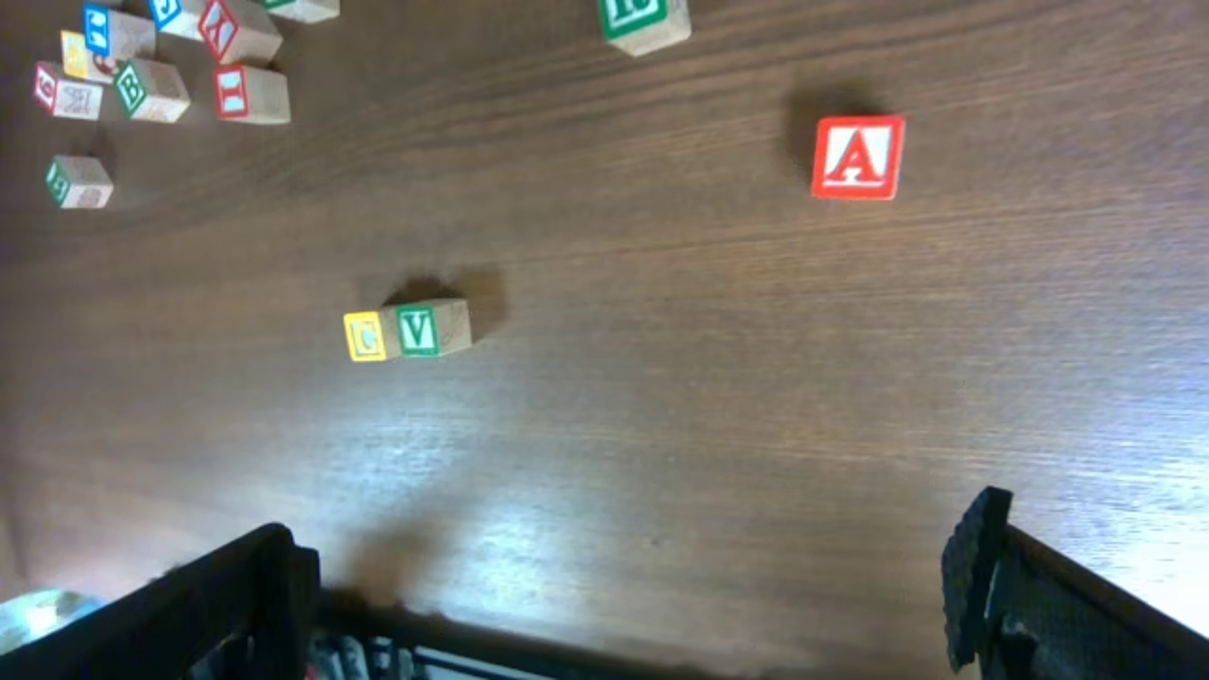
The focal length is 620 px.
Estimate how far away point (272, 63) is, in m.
0.41
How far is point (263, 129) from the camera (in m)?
0.42
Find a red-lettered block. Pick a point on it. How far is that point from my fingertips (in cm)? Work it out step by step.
Where the fingertips would meet: at (597, 563), depth ~ 9.5 cm
Red-lettered block: at (250, 87), depth ~ 38.2 cm
Ahead = object depth - fingertip depth = 38.2 - 9.5 = 28.7 cm
Right of the fingertips ~ -21.9 cm
Down from the fingertips ~ -19.2 cm
Total distance = sqrt(ahead**2 + right**2 + down**2) = sqrt(28.7**2 + (-21.9)**2 + (-19.2)**2) = 40.9 cm
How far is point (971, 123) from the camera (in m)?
0.24
